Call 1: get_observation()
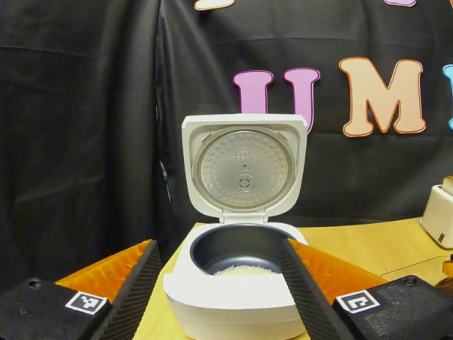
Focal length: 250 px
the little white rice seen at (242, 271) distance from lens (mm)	492
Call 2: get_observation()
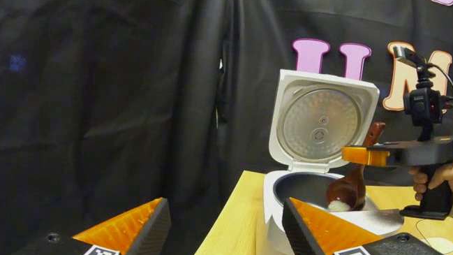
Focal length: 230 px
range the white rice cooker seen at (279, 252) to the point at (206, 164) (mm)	641
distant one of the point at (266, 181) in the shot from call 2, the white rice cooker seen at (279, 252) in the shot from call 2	point at (266, 181) in the shot from call 2
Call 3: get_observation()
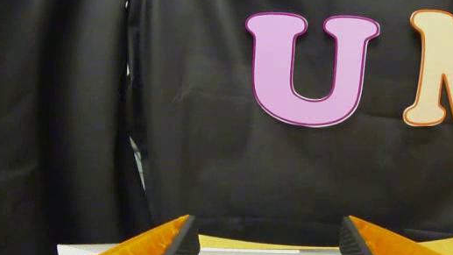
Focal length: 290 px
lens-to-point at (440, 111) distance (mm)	495
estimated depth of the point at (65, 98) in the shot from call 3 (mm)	518
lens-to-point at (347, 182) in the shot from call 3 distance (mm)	624
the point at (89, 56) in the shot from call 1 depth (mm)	517
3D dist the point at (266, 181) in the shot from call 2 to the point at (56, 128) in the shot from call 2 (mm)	434
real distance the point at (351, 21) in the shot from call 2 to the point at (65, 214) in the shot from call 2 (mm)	1147
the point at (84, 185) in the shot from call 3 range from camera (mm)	581
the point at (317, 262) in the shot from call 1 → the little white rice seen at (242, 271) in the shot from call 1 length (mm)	421
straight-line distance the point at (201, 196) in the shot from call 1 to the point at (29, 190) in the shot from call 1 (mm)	394
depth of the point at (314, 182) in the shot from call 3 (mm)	648
